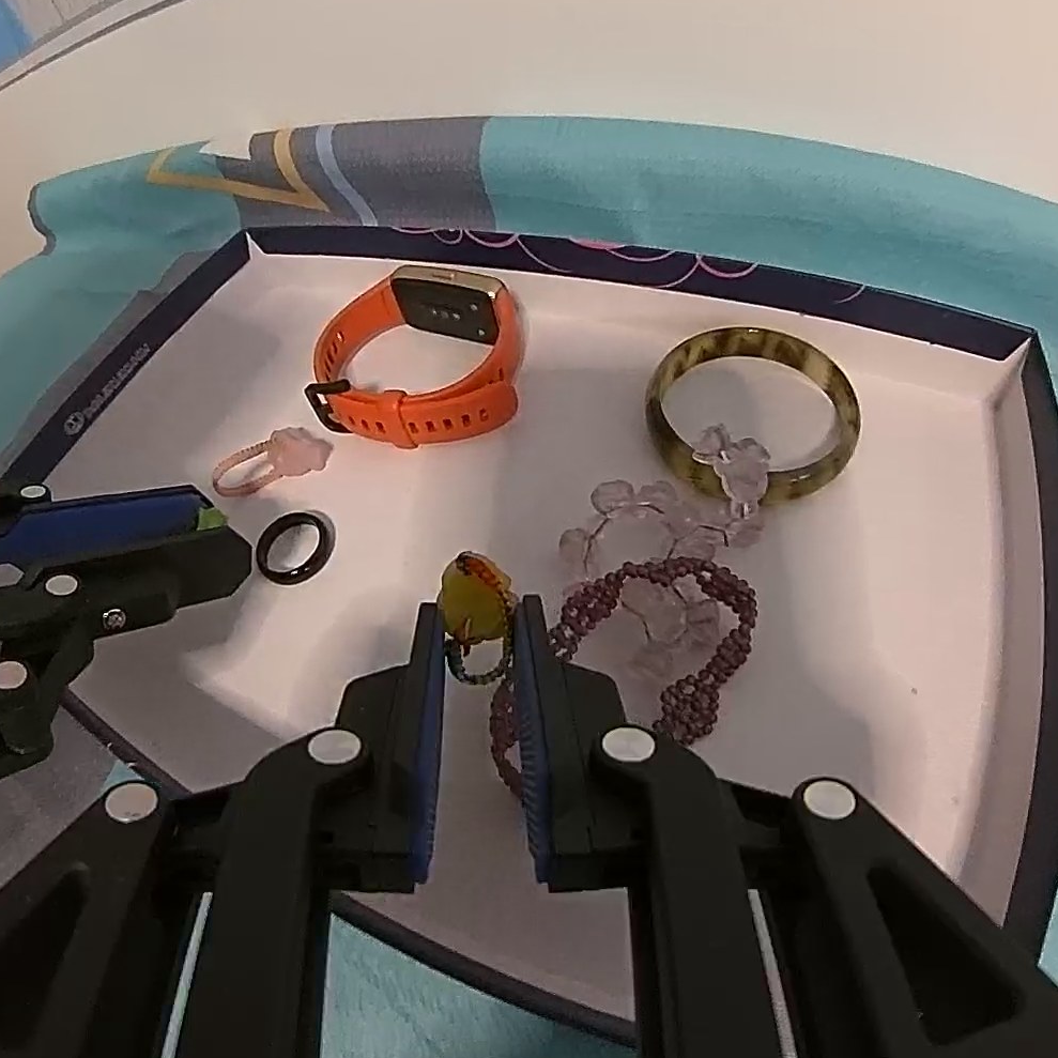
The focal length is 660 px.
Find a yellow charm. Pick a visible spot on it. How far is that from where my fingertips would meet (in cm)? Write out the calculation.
Where the fingertips would meet: at (479, 640), depth: about 12.9 cm
Yellow charm: at (472, 587), depth: about 12.5 cm
Forward = object depth - fingertip depth = 12.5 - 12.9 = -0.4 cm
Right of the fingertips: about -0.2 cm
Down from the fingertips: about -1.2 cm
Straight-line distance = sqrt(forward^2 + right^2 + down^2) = sqrt((-0.4)^2 + (-0.2)^2 + (-1.2)^2) = 1.3 cm
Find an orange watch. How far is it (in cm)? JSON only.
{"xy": [472, 307], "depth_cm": 20.5}
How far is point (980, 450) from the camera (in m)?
0.149
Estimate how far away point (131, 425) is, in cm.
21.8
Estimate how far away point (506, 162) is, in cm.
25.1
